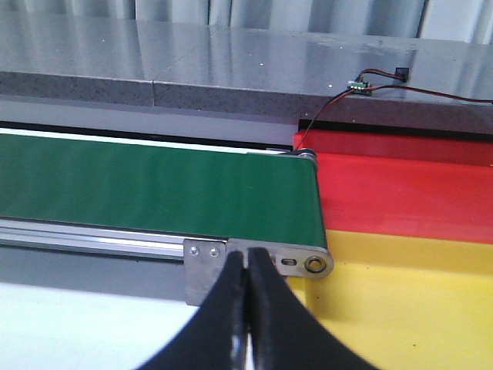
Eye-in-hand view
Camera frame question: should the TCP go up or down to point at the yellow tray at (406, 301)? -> down
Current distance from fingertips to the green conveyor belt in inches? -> 9.0
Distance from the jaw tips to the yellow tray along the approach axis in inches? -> 6.9
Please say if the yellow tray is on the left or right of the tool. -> right
